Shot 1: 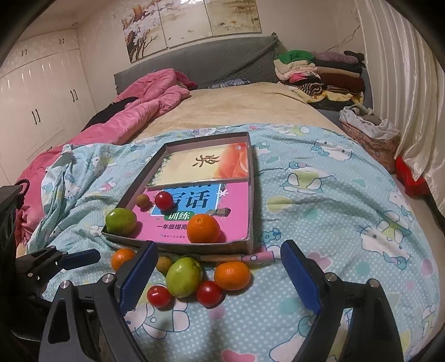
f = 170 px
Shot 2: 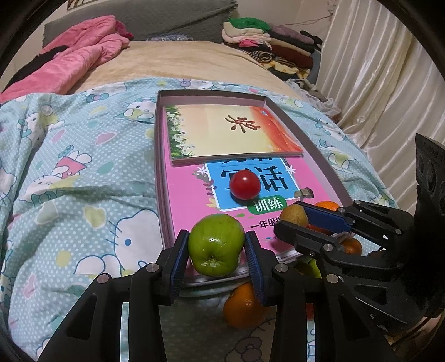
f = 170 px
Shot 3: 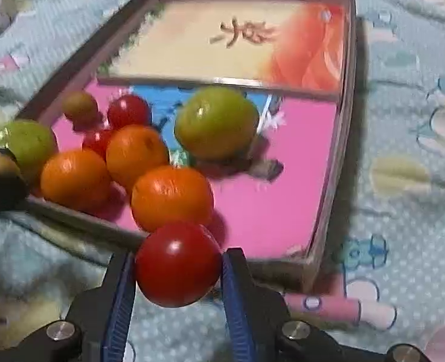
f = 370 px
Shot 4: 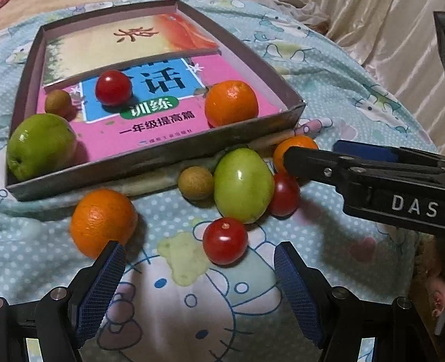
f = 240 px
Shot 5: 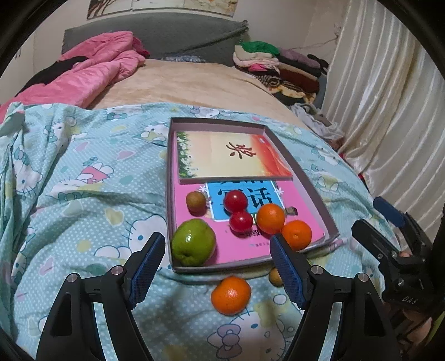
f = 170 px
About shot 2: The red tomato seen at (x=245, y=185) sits 16.6 centimeters from the camera.
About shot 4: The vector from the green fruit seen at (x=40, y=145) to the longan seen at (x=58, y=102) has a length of 7.0 centimeters.
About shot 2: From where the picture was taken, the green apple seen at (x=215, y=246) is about 9.9 centimeters away.
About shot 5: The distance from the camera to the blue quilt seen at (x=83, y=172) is 20.8 centimeters.
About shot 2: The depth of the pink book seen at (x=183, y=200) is 17.0 centimeters.
